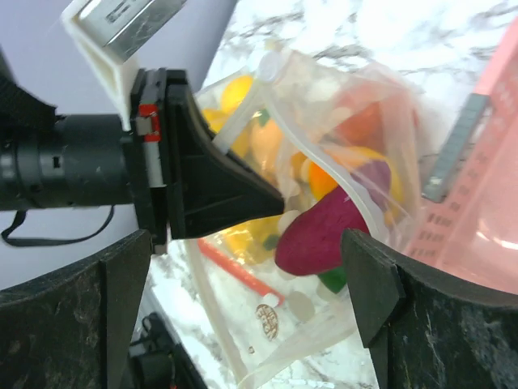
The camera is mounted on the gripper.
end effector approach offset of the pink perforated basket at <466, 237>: 0.06m.
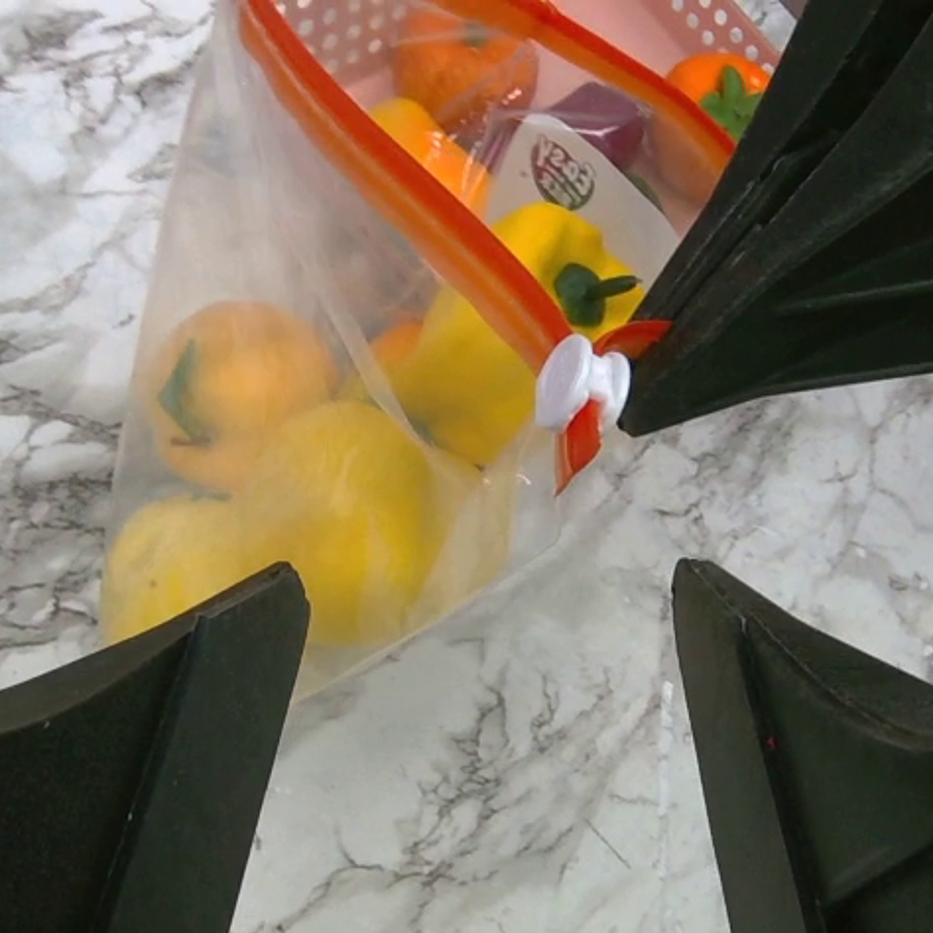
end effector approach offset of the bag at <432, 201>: 0.04m.
